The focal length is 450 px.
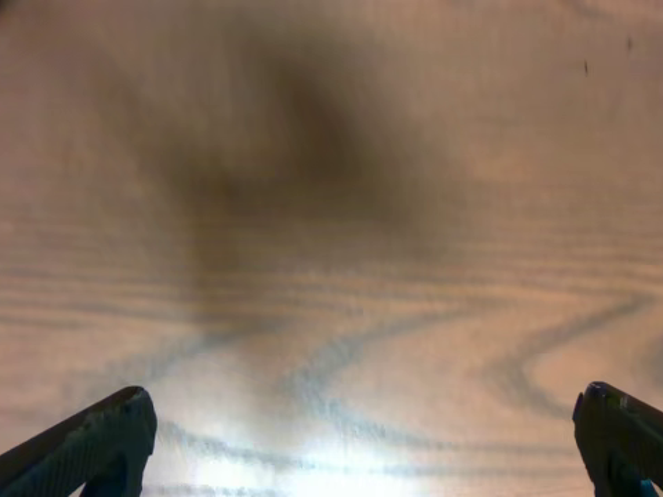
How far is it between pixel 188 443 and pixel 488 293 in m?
0.171

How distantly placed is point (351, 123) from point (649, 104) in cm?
19.3

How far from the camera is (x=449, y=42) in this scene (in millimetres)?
258

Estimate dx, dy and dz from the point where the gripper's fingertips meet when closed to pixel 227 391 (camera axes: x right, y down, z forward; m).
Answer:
(-0.057, 0.036, 0.129)

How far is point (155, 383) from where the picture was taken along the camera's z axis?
22.2cm

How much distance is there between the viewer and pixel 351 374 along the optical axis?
23.1 cm

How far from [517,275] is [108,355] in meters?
0.215

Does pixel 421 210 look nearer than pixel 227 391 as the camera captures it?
No

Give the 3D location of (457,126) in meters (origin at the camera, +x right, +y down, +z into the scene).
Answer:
(0.073, -0.070, 0.252)

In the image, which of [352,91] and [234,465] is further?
[352,91]

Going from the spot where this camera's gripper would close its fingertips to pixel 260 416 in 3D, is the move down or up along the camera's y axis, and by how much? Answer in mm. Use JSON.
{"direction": "down", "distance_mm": 49}

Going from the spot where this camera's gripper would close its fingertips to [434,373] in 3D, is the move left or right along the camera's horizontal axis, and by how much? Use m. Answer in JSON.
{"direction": "right", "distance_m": 0.048}

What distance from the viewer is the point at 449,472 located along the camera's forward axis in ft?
0.753

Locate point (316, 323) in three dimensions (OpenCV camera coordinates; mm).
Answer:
(-7, 39, 232)

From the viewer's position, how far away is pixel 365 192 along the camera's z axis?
24.2 cm

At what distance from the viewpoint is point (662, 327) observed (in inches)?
9.89

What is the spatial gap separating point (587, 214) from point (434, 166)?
9.8 cm

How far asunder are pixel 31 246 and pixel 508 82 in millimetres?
269

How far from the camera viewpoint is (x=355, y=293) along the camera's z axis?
0.773 ft

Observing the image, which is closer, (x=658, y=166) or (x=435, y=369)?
(x=435, y=369)

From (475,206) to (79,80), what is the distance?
217 mm

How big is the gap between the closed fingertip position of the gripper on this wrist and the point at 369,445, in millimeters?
149

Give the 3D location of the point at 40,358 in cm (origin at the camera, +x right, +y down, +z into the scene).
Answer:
(-13.5, 5.1, 21.8)

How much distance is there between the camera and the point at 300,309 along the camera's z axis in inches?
9.13

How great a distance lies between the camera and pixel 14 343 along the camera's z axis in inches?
8.58
